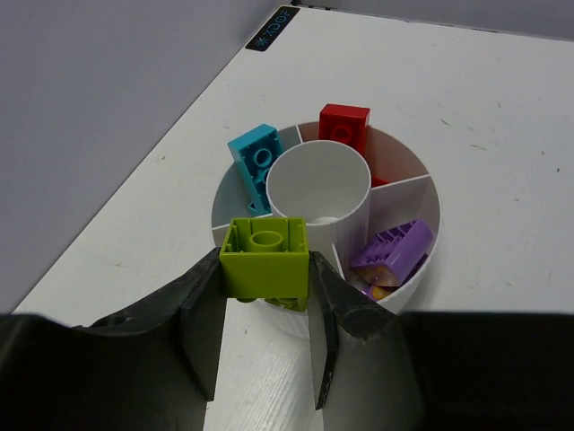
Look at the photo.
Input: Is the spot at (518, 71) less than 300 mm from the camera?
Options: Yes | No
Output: No
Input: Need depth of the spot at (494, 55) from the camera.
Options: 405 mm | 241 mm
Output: 405 mm
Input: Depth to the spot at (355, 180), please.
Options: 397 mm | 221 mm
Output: 221 mm
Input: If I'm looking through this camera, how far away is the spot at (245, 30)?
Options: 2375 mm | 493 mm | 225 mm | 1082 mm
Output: 493 mm
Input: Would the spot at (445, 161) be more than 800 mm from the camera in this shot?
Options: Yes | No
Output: No
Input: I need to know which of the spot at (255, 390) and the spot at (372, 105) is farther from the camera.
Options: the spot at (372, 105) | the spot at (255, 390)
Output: the spot at (372, 105)
